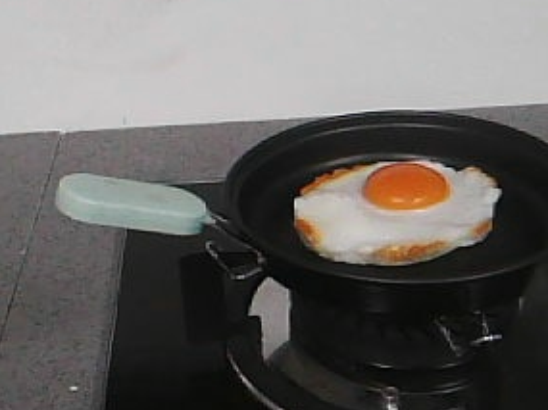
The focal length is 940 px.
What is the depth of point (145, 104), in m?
0.727
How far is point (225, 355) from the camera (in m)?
0.473
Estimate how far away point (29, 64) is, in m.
0.708
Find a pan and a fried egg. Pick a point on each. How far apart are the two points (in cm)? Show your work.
Pan: at (543, 210), depth ≈ 45.0 cm
Fried egg: at (389, 214), depth ≈ 44.4 cm
Difference across the image ≈ 7.4 cm
Depth difference = 45.0 − 44.4 = 0.6 cm
Distance = √(difference across the image² + depth difference²) = √(7.4² + 0.6²) = 7.4 cm
